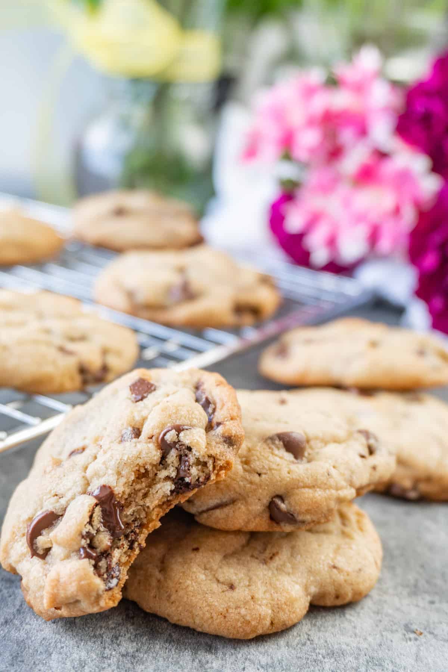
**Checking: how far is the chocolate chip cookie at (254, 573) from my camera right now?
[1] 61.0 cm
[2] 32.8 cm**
[2] 32.8 cm

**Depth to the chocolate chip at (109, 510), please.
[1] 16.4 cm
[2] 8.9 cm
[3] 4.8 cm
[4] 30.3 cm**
[4] 30.3 cm

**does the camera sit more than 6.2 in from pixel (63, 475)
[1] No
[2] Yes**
[2] Yes

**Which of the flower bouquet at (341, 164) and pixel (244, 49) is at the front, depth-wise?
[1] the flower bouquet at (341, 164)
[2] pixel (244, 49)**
[1] the flower bouquet at (341, 164)

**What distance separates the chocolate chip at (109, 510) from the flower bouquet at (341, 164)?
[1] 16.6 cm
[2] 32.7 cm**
[2] 32.7 cm

